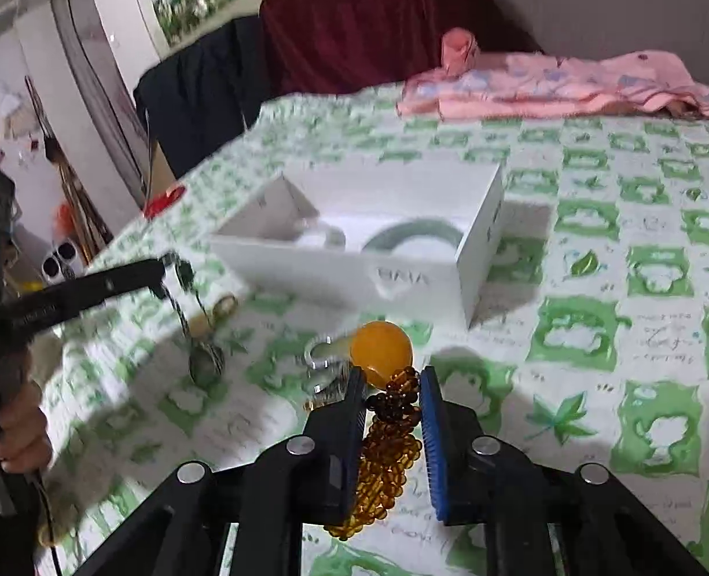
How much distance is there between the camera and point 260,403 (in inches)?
6.96

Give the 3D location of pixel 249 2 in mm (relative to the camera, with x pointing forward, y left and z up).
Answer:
(750, 331, 819)

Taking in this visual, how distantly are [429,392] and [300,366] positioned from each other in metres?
0.101

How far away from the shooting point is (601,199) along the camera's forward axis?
0.203m

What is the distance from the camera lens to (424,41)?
1.624ft

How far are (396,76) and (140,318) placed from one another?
574 millimetres

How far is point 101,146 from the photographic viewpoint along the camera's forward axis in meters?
1.997

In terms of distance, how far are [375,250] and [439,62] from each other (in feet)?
1.538

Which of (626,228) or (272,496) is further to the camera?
(626,228)

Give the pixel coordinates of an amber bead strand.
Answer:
[382,462]

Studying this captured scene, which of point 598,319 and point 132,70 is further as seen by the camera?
point 132,70

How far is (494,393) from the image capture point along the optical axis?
0.455ft

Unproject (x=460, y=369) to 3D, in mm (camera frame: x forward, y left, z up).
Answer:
(154, -48, -37)

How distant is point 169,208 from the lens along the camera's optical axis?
0.495 meters

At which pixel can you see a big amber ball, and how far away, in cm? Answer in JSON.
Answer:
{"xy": [381, 352], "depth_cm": 12.4}

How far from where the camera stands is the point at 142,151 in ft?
6.884

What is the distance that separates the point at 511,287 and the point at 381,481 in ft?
0.404

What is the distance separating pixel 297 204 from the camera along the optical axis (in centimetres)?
30.9

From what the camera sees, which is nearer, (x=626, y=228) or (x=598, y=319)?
(x=598, y=319)
